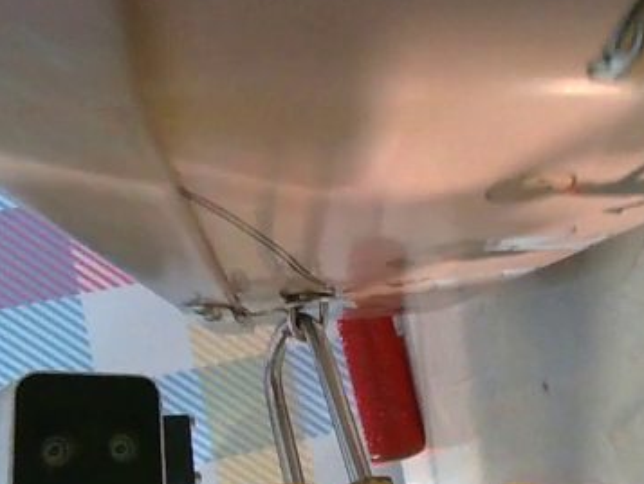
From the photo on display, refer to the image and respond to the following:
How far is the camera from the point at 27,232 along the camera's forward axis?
664 millimetres

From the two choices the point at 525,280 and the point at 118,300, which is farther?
the point at 118,300

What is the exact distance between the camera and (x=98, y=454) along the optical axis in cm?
19.7

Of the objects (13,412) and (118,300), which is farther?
(118,300)

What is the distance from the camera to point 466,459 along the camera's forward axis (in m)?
0.365

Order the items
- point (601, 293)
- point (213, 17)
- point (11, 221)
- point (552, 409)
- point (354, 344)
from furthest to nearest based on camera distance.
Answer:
point (11, 221) > point (354, 344) > point (552, 409) > point (601, 293) > point (213, 17)

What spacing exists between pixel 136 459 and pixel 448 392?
0.704 feet

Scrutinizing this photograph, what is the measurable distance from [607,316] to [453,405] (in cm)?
20.0

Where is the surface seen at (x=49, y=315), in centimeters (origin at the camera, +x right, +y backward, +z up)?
(-24.3, -66.0, -6.6)

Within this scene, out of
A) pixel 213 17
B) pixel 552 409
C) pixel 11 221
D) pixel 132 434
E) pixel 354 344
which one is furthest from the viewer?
pixel 11 221

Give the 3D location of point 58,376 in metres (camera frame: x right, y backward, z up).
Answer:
(-0.070, -0.197, -0.036)

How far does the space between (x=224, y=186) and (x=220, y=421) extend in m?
0.608

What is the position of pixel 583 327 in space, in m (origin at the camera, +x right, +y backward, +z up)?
(0.075, -0.197, -0.025)

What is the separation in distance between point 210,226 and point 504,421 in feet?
0.726

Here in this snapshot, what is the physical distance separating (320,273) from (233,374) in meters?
0.551

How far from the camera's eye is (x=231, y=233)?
10.5 centimetres

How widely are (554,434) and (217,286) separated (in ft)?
0.488

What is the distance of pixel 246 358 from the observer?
0.669 metres

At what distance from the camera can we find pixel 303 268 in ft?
0.421

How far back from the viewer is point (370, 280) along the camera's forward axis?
145 millimetres

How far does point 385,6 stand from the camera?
5.6 cm

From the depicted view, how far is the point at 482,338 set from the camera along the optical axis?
0.981ft

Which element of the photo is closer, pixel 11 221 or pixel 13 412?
pixel 13 412
